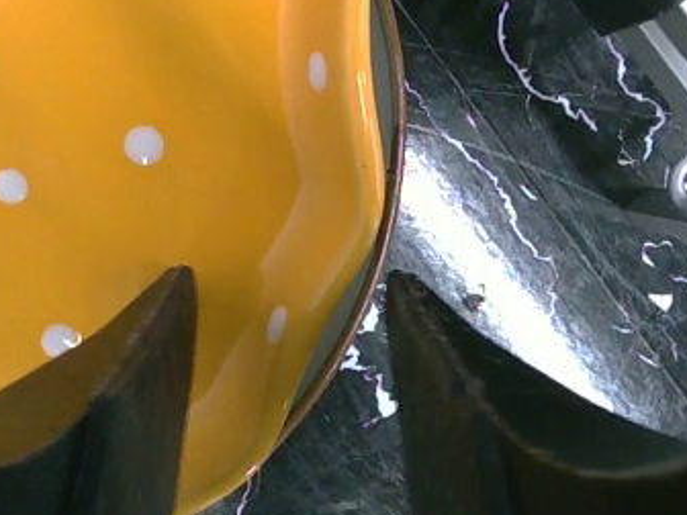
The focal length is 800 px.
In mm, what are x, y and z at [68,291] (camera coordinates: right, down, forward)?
(-52, 6, 150)

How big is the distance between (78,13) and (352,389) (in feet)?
0.388

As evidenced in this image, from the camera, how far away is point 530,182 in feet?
0.680

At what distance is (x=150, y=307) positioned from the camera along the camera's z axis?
0.400 feet

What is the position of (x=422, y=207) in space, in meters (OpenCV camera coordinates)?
(0.020, -0.013, 0.206)

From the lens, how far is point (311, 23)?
133 mm

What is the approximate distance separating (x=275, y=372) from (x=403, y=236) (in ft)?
0.253

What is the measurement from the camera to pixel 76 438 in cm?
7.4

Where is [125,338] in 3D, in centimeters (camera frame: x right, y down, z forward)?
(-2.9, 1.1, 10.8)

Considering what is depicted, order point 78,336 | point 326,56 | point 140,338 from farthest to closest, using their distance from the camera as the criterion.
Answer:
point 78,336, point 326,56, point 140,338

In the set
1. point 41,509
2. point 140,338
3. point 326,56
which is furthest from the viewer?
point 326,56

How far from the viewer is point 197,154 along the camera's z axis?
0.145 metres

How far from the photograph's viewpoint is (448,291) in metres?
0.210

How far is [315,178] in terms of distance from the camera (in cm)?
14.0

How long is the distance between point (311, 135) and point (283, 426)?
0.167ft

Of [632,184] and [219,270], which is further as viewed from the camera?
[632,184]

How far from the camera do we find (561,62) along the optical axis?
0.203 meters

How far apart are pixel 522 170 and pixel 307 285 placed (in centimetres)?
9.0

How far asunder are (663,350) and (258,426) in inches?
4.93

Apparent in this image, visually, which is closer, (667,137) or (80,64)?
(80,64)

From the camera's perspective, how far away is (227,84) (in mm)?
142

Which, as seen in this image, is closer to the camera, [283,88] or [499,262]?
[283,88]

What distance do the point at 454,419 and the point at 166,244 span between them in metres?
0.077
